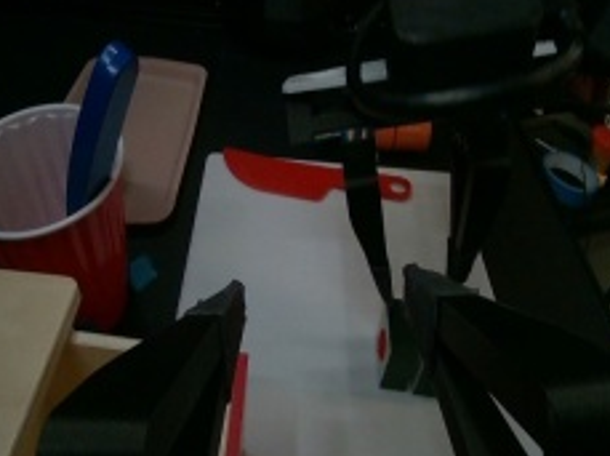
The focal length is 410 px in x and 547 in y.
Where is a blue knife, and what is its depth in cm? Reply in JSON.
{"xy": [99, 108], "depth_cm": 20.2}
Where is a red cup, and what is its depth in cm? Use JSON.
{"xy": [33, 201], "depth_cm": 29.0}
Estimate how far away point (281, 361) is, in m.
0.30
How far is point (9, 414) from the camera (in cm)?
16.4
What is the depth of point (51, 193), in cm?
29.9
